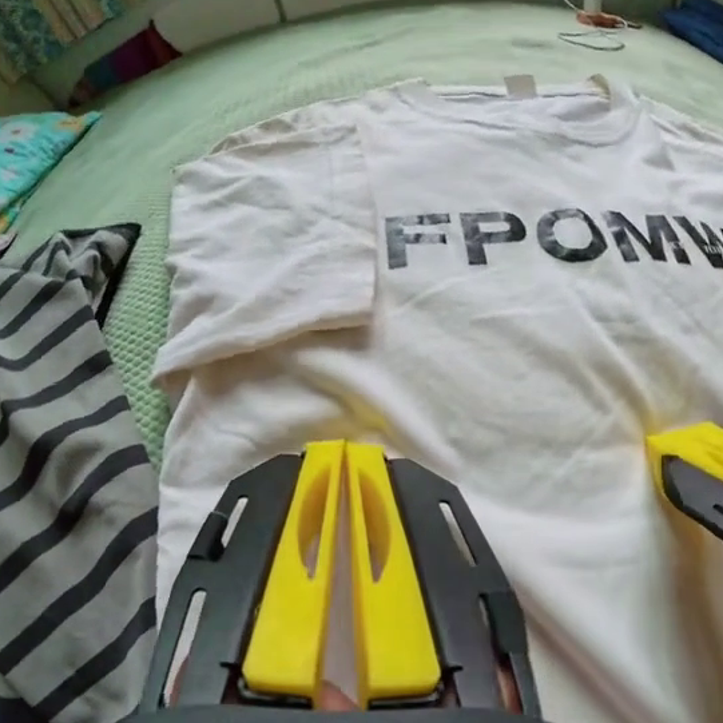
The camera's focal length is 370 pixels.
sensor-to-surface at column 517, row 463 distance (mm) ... 148
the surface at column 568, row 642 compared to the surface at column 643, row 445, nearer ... surface at column 568, row 642
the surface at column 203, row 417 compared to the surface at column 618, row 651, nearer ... surface at column 618, row 651
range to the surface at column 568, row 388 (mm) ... 161
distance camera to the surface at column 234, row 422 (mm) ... 175
